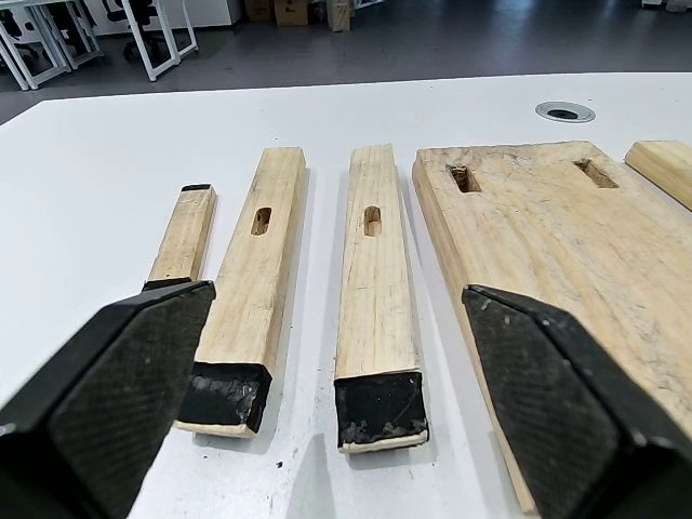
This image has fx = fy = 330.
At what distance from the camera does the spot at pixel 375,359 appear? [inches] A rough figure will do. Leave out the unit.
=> 5
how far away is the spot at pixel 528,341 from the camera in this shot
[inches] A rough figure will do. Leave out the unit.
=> 3
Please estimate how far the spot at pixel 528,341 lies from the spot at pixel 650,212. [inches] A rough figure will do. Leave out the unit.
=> 8
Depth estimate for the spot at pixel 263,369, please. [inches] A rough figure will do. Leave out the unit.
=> 6
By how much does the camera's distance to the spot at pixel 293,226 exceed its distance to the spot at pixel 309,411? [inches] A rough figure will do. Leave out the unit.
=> 3
